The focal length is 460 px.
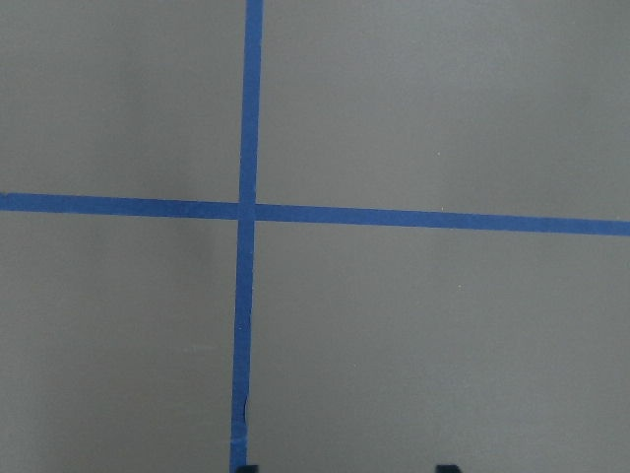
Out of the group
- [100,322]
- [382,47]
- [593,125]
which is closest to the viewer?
[100,322]

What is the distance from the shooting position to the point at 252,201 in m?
0.277

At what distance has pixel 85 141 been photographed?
26.3 centimetres

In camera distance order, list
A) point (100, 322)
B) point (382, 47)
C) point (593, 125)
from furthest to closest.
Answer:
1. point (593, 125)
2. point (382, 47)
3. point (100, 322)

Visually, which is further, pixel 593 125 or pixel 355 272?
pixel 593 125

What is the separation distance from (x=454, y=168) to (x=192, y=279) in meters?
0.179

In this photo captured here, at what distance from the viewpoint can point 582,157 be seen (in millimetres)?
308

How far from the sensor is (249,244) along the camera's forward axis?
277 mm

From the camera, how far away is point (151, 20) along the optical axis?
26.6 cm

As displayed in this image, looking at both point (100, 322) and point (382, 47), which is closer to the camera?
point (100, 322)

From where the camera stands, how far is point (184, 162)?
0.888 ft

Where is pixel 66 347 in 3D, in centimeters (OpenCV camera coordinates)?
(-14.3, 6.3, 26.3)

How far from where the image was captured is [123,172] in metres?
0.266

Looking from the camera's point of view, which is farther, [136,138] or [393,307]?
[393,307]

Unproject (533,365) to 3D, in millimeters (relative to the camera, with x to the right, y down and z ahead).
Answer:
(146, 85, 305)

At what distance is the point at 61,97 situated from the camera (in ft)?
0.852

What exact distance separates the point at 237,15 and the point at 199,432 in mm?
251

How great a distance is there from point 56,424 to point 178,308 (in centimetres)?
9.5

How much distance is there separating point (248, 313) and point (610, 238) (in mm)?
249

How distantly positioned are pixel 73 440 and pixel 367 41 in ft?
0.976

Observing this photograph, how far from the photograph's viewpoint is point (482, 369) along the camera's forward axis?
30.1cm

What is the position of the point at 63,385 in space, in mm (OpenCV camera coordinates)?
(-145, 85, 263)

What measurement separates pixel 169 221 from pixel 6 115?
0.106 m
